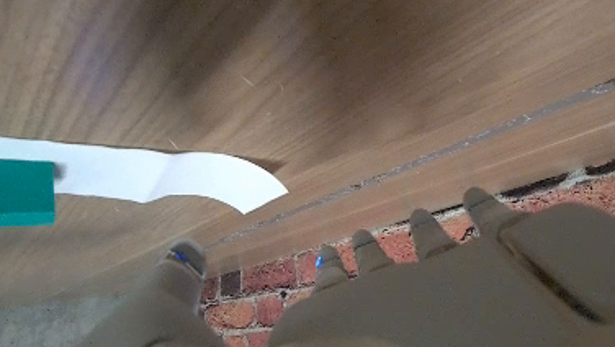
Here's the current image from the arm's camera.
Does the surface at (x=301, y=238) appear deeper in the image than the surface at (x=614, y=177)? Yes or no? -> yes
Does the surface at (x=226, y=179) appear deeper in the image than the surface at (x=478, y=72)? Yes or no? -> yes
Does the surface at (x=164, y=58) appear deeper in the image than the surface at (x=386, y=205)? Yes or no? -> no
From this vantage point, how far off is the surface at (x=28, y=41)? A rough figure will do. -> 119 millimeters
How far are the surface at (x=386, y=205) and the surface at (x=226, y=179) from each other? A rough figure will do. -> 246 millimeters
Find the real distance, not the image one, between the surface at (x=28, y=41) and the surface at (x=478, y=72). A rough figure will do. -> 174 millimeters
